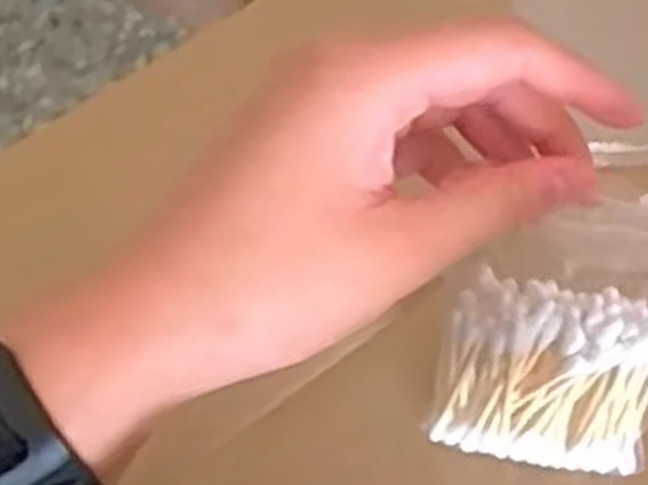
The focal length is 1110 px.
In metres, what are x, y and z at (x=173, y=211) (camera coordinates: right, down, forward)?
(-0.033, -0.007, 0.257)

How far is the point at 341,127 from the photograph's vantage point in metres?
0.250

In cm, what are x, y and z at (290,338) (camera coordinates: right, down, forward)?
(-0.7, 2.2, 25.5)

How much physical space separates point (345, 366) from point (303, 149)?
14.9 centimetres

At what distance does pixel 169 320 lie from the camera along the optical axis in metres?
0.248

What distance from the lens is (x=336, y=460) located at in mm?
367

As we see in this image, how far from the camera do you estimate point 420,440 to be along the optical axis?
1.194ft

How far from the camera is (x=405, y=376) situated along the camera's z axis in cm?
37.9

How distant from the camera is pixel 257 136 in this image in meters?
0.254

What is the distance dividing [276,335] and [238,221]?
0.088 feet

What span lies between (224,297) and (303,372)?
0.475ft

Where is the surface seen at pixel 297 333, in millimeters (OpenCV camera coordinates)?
(-6, 21, 255)

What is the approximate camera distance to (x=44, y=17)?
3.432 ft

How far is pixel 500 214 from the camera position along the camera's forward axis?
0.270 m

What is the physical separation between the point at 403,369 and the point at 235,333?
0.461 feet

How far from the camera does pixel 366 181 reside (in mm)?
257

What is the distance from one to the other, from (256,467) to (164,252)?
137 mm

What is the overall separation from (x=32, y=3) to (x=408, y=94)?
0.876 metres
